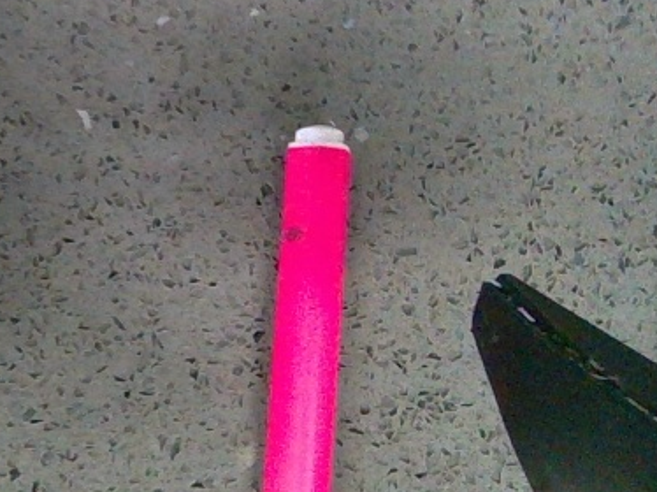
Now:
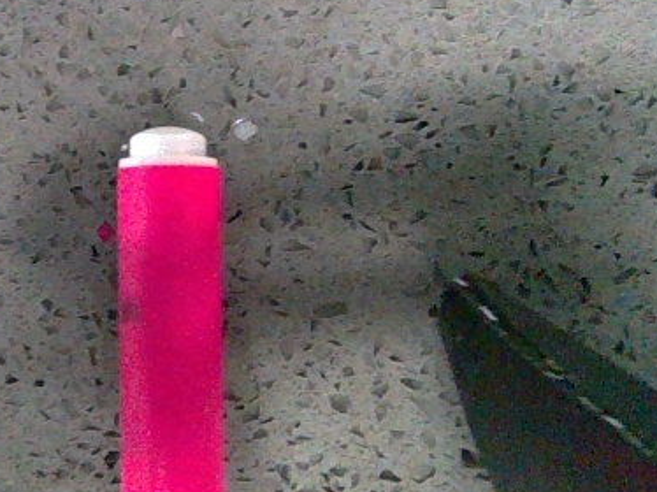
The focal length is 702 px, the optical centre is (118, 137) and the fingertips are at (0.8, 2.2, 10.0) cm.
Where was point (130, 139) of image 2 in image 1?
[297, 131]
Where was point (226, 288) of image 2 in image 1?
[345, 235]
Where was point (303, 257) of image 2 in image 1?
[392, 218]
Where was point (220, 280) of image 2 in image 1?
[345, 224]
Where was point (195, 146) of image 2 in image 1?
[337, 137]
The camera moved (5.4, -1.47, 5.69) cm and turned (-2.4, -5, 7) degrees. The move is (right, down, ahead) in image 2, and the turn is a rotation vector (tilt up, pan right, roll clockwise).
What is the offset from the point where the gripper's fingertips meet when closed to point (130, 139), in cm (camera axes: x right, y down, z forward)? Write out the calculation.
Match in image 1: (297, 131)
Lens distortion: small
With the camera's turn undone = (297, 131) rotated by (2.4, 5, -7) degrees = (360, 75)
Shift in x = 360 − 130 = 230 px
Pixels from centre = 360 − 118 = 242 px
Depth = (focal length × move right − pixels from centre × move ahead) ÷ shift = (702 × 5.4 − 242 × 5.69) ÷ 230 = (3790.8 − 1376.98) ÷ 230 = 2413.82 ÷ 230 = 10.5 cm
Right of the camera = (x − centre x) × depth ÷ focal length = (130 − 118) × 10.5 ÷ 702 = 0.2 cm
Down from the camera = (y − centre y) × depth ÷ focal length = (139 − 137) × 10.5 ÷ 702 = 0.0 cm
From the fingertips = (right, down, depth) − fingertips = (0.2, 0.0, 10.5) − (0.8, 2.2, 10.0) = (-0.6, -2.2, 0.5) cm
Between the fingers? no
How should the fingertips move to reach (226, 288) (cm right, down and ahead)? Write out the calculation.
Match in image 1: (345, 235)
Lens distortion: small
With the camera's turn undone = (345, 235) rotated by (2.4, 5, -7) degrees = (422, 175)
Shift in x = 422 − 226 = 196 px
Pixels from centre = 422 − 118 = 304 px
Depth = (focal length × move right − pixels from centre × move ahead) ÷ shift = (702 × 5.4 − 304 × 5.69) ÷ 196 = (3790.8 − 1729.76) ÷ 196 = 2061.04 ÷ 196 = 10.5 cm
Right of the camera = (x − centre x) × depth ÷ focal length = (226 − 118) × 10.5 ÷ 702 = 1.6 cm
Down from the camera = (y − centre y) × depth ÷ focal length = (288 − 137) × 10.5 ÷ 702 = 2.3 cm
From the fingertips = (right, down, depth) − fingertips = (1.6, 2.3, 10.5) − (0.8, 2.2, 10.0) = (0.8, 0.1, 0.5) cm
Between the fingers? yes
